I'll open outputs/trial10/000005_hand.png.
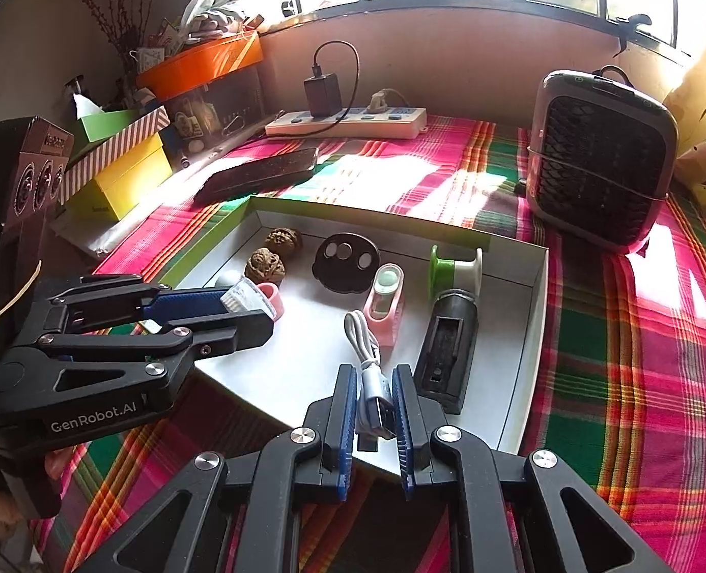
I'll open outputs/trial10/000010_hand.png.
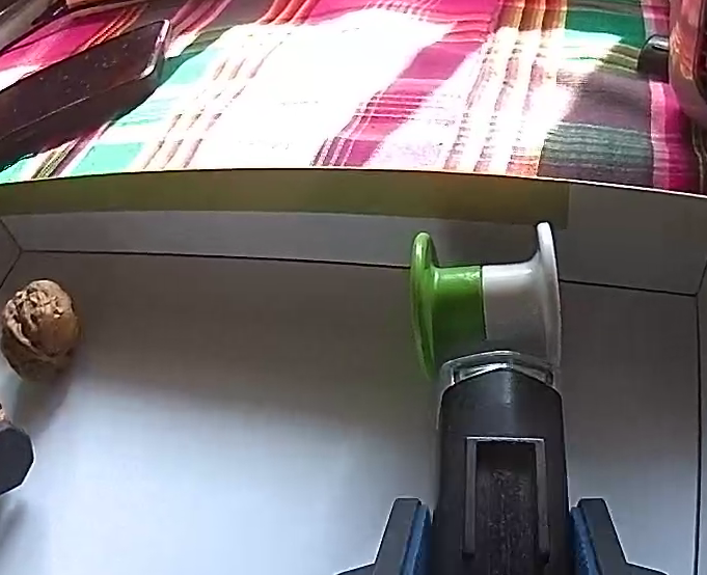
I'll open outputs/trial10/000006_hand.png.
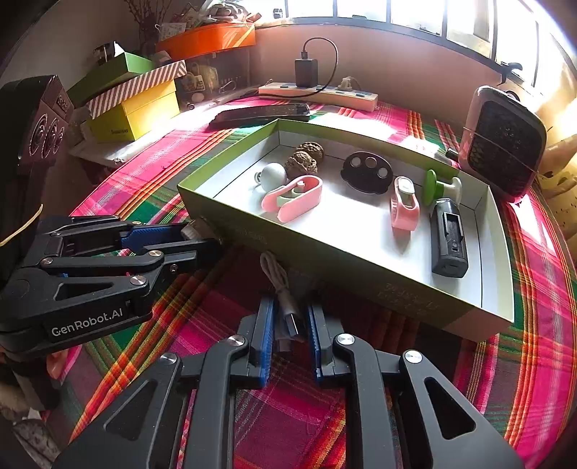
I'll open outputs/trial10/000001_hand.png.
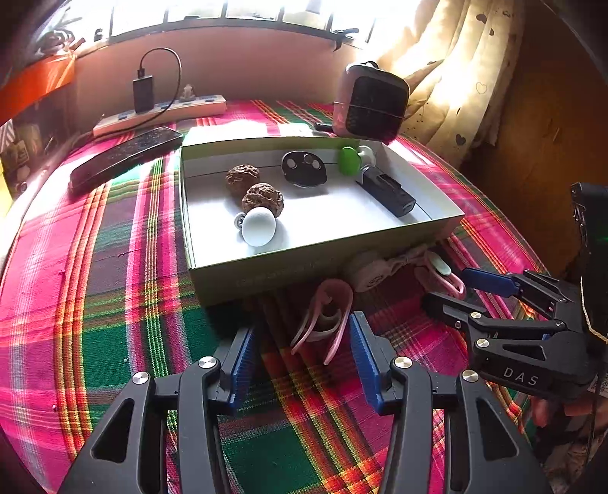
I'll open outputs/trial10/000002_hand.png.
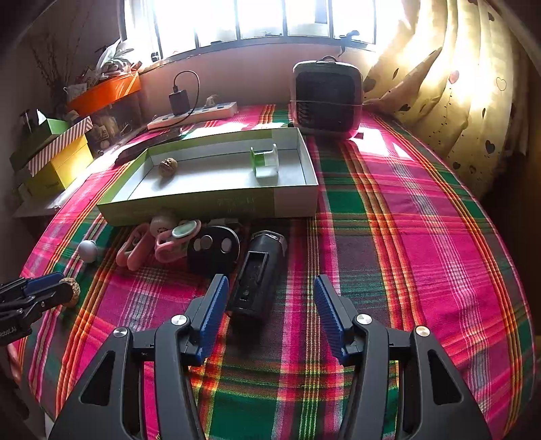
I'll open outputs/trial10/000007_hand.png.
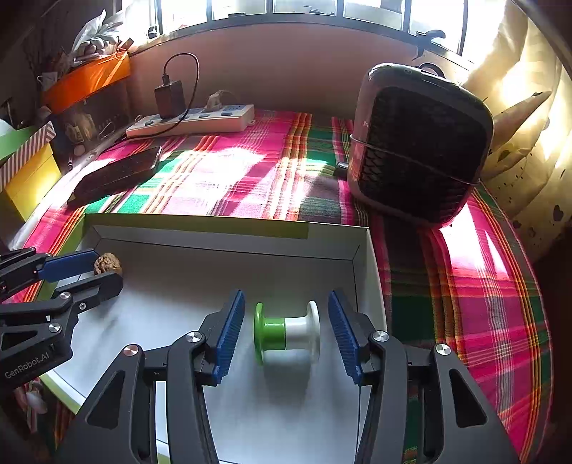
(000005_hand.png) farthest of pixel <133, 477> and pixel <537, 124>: pixel <537, 124>
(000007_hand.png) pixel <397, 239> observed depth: 17.1 centimeters
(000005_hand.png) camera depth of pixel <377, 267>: 19.7 centimeters
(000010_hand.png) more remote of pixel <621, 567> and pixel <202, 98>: pixel <202, 98>
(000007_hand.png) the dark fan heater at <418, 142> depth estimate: 12.6 centimeters
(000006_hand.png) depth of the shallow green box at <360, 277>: 10.9 centimeters
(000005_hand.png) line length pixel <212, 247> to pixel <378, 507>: 21.8 centimeters
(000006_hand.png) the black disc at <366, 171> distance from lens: 17.8 centimeters
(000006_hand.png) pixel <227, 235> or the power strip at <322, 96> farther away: the power strip at <322, 96>
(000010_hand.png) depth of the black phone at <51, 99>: 29.4 centimeters
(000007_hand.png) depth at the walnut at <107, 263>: 12.0 centimeters
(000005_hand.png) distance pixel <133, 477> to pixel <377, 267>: 21.7 centimeters
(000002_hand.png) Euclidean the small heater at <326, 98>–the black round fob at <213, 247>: 27.4 centimeters
